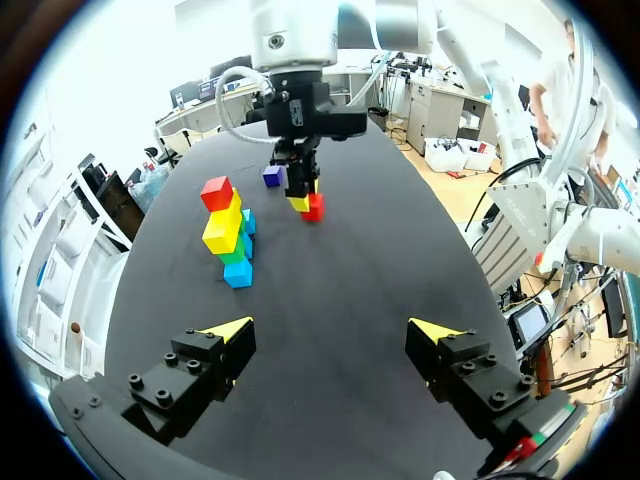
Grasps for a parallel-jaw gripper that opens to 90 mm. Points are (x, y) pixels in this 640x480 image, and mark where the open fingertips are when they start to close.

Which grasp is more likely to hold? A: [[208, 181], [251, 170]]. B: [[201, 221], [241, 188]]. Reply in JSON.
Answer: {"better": "B", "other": "misses"}

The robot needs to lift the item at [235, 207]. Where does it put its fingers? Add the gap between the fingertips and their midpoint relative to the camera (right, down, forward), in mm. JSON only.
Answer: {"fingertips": [[198, 215], [242, 206]], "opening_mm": 65, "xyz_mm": [-138, -42, 236]}

